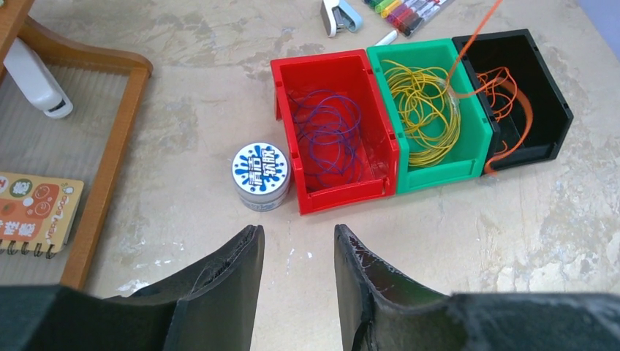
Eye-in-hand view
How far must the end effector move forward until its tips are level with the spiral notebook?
The fingertips would draw level with the spiral notebook after a forward move of 13.0 cm.

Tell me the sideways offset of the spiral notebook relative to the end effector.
Lining my fingers up with the spiral notebook takes a sideways move of 29.1 cm to the left.

